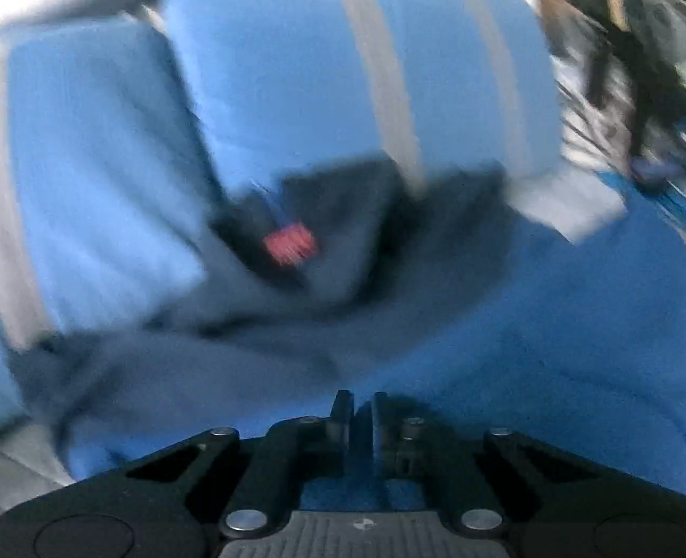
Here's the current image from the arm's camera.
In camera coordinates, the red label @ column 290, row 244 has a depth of 30.7 centimetres.
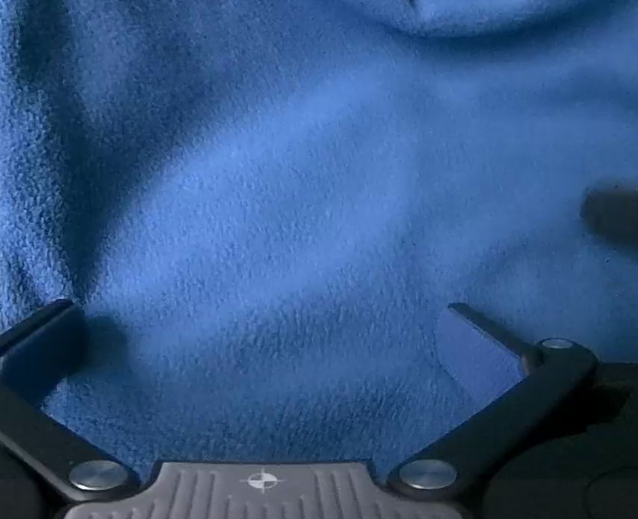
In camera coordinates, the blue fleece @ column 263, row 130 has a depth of 15.8 centimetres.
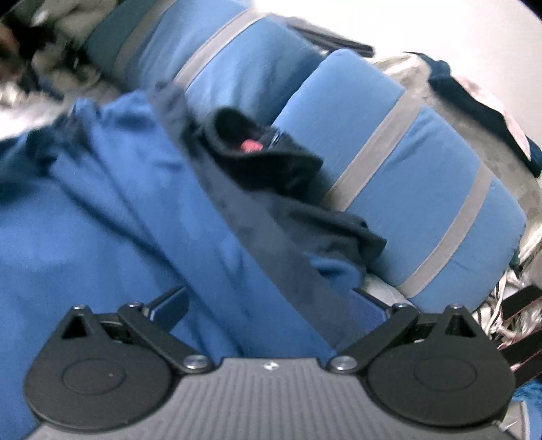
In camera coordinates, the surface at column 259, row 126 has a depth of 42.7 centimetres.
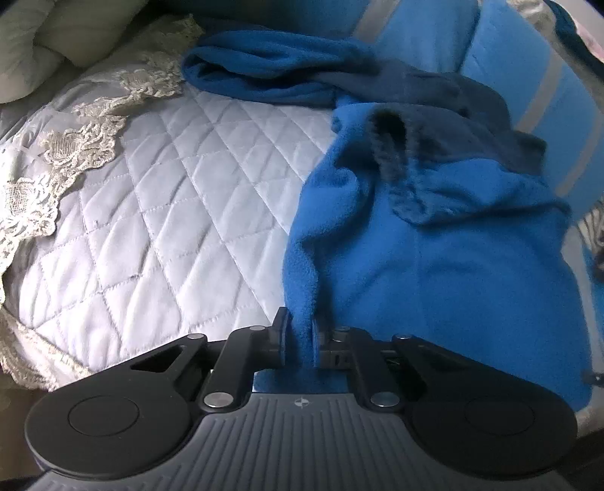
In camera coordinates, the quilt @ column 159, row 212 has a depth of 18.0 centimetres.
